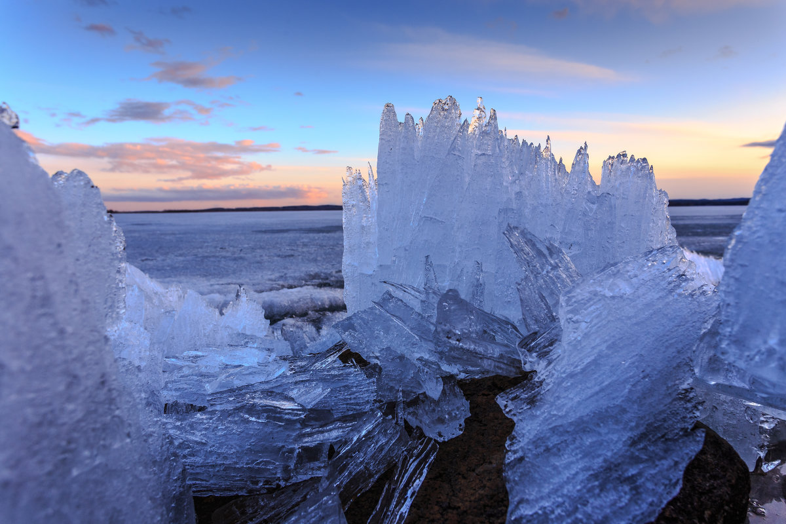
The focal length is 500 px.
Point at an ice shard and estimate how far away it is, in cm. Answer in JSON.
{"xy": [478, 205], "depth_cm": 60.4}
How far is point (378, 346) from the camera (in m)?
0.52
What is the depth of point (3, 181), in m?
0.37
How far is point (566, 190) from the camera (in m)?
0.65
